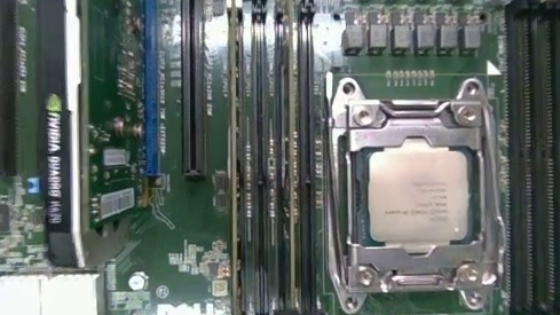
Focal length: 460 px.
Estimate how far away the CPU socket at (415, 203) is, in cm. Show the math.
Actual size ≈ 8.3 cm
Edge pixels: (415, 100), (415, 290)
Size in the image = 290 − 100 = 190 px
Depth = focal length × actual size / size in the image = 460 × 8.3 / 190 = 20.1 cm
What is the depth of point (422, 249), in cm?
19.5
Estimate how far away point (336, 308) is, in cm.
20.0
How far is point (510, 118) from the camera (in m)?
0.202
